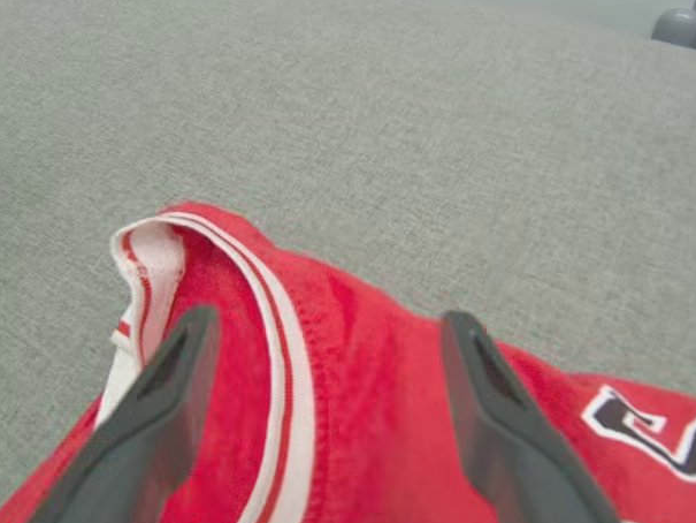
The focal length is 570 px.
I'd like the distance from the camera to the surface at (x=524, y=145). Measure in millimeters. Roughly is fine. Answer in a sentence. Answer: The depth at the surface at (x=524, y=145) is 257 mm.
Given the surface at (x=617, y=151) and the surface at (x=458, y=275), return the one farther from the camera. Answer in a sentence. Answer: Of the surface at (x=617, y=151) and the surface at (x=458, y=275), the camera is farther from the surface at (x=617, y=151).
What's farther from the viewpoint: the surface at (x=548, y=286) or the surface at (x=673, y=173)? Answer in a sentence. Answer: Between the surface at (x=673, y=173) and the surface at (x=548, y=286), the one that lies farther from the camera is the surface at (x=673, y=173).
Which sits closer to the camera, the surface at (x=589, y=119) or the surface at (x=147, y=54), in this frame? Answer in a sentence. Answer: Looking at the surface at (x=589, y=119) and the surface at (x=147, y=54), what sits nearer the lens is the surface at (x=589, y=119).
I'd like to know the distance between the surface at (x=617, y=151) and the surface at (x=673, y=173). Measure in millimeters. Roughly is fine. Answer in a sentence. Answer: The distance from the surface at (x=617, y=151) to the surface at (x=673, y=173) is 25 mm.
Estimate the distance that separates the surface at (x=589, y=119) and the surface at (x=147, y=54). Measure in millimeters. Roughly is fine. Answer in a sentence. Answer: The segment joining the surface at (x=589, y=119) and the surface at (x=147, y=54) has a length of 241 mm.
Find the real distance, not the image one, between the surface at (x=548, y=286) and the surface at (x=458, y=275). Measure in millimeters. Roughly is fine. Answer in a sentence. Answer: Going straight from the surface at (x=548, y=286) to the surface at (x=458, y=275) covers 33 mm.
